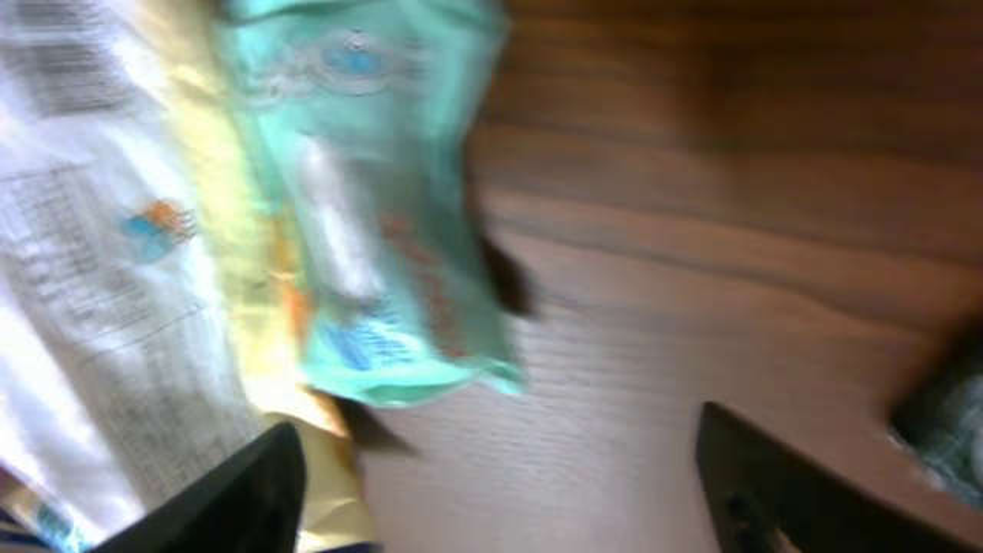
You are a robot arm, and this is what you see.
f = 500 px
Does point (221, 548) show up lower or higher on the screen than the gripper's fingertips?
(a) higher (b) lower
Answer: b
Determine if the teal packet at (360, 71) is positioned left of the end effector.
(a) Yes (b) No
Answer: a
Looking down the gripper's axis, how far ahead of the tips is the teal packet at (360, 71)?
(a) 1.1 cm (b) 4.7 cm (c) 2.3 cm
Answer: b
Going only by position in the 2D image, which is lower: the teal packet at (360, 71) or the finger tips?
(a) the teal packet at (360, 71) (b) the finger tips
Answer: b
